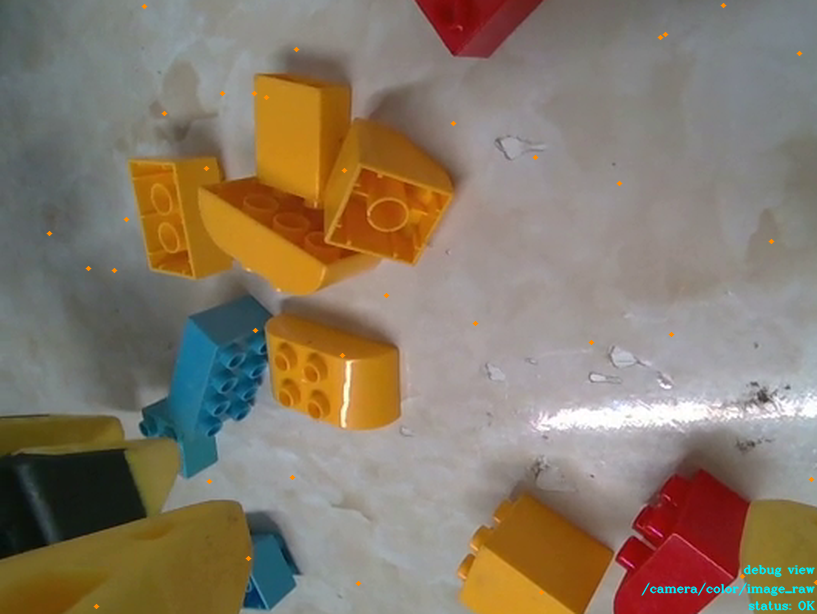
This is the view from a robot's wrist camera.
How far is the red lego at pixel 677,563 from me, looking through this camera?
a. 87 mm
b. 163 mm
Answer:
b.
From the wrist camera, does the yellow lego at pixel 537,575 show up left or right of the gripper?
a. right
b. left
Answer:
a.
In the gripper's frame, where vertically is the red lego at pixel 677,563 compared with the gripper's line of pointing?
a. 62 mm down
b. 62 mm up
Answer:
a.
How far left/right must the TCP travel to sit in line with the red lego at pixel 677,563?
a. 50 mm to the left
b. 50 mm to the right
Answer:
b.
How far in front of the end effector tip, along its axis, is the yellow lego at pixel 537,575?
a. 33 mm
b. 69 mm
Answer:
b.
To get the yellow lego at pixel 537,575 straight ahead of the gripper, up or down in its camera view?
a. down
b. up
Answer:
a.
